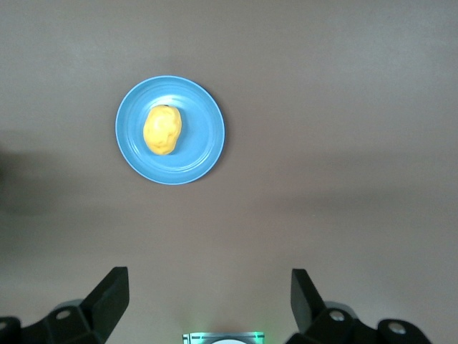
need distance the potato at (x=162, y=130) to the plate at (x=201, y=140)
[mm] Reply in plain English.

Best guess: 82mm.

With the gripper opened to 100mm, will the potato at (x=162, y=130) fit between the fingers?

Yes.

